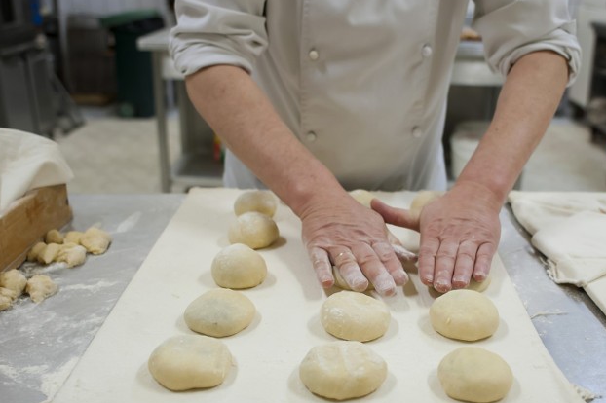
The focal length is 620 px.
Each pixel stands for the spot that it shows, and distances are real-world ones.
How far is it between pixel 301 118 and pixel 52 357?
0.80 metres

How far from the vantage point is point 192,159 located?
370cm

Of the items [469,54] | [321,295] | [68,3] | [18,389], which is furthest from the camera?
[68,3]

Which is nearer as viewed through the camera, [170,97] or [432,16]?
[432,16]

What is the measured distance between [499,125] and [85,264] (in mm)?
904

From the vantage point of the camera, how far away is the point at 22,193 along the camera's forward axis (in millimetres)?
1294

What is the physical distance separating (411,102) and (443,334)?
0.69 m

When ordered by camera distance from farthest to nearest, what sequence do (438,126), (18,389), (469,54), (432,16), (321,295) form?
1. (469,54)
2. (438,126)
3. (432,16)
4. (321,295)
5. (18,389)

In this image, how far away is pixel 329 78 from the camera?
4.71ft

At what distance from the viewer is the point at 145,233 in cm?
140

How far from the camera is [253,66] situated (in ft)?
5.01

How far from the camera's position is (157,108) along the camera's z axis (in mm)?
3259

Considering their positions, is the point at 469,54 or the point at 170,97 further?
the point at 170,97

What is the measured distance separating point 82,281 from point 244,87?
0.50 metres

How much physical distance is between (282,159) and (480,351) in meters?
0.58

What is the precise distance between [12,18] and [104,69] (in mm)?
1832

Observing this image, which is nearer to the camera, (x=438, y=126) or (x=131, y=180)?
(x=438, y=126)

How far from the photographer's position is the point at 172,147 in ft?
16.3

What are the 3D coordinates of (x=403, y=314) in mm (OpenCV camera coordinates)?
(168, 189, 1023)

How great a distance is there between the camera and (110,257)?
1284mm

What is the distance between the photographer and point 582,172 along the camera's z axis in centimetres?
435

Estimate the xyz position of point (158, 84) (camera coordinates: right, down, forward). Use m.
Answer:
(-0.71, -0.57, 3.12)

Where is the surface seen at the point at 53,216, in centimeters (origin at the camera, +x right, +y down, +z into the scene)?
(-54, 3, 139)
